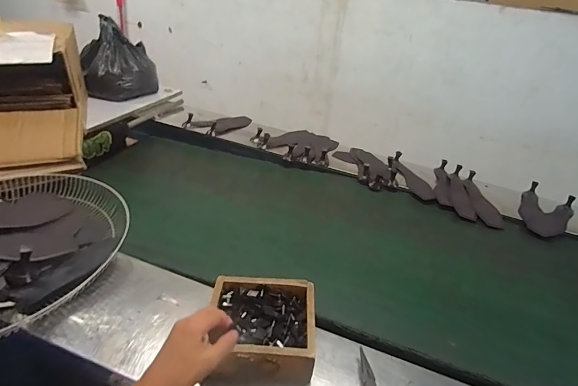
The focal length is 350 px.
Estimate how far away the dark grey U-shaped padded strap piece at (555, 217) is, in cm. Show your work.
Opposite edges: (521, 195), (573, 215)
Actual size: about 17.5 cm
Apparent size = sqrt((573 - 521)^2 + (215 - 195)^2) = 56 px
Distance = focal length * actual size / apparent size = 350 * 17.5 / 56 = 109.4 cm
